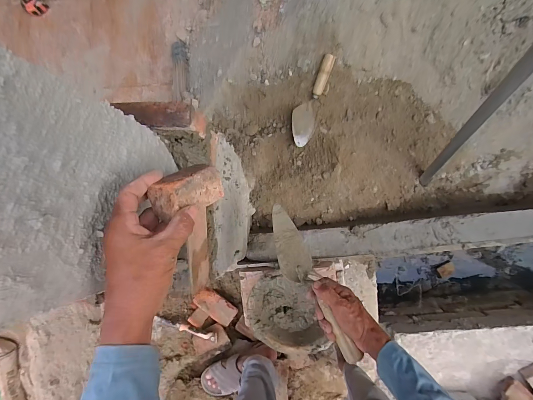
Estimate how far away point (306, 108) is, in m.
0.869
